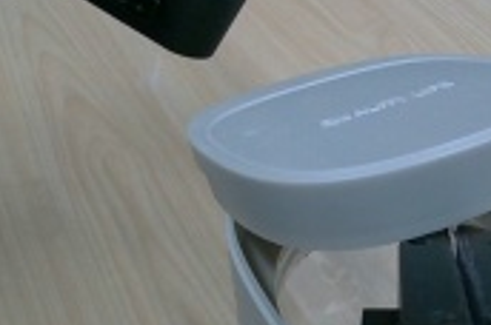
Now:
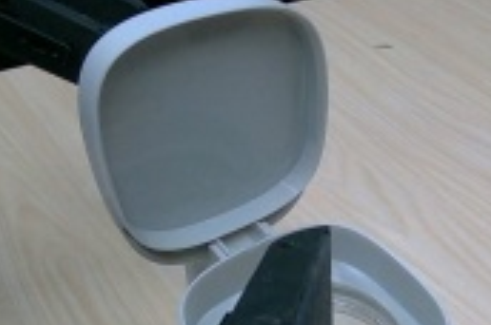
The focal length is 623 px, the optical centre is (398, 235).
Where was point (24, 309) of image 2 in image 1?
[65, 207]
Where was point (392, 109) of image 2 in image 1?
[483, 12]
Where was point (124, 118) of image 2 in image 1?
moved
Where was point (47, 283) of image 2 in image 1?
[91, 181]
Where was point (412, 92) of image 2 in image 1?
out of view
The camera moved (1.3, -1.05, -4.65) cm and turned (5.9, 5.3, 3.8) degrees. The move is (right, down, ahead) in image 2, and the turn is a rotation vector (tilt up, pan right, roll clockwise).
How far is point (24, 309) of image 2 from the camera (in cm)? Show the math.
Match in image 1: (65, 207)
Lens distortion: small
Without the rotation = (65, 207) rotated by (-5.9, -5.3, -3.8) degrees = (-13, 297)
Shift in x = -13 - 24 = -37 px
Pixels from centre = -13 - 398 = -411 px
Depth = (focal length * move right - pixels from centre * move ahead) / shift = (623 * 1.3 - (-411) * (-4.65)) / (-37) = (809.9 - 1911.15) / (-37) = -1101.25 / (-37) = 29.8 cm
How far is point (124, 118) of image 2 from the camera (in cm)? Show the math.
Match in image 1: it moved, so can't triangulate
Depth ~ 17.0 cm
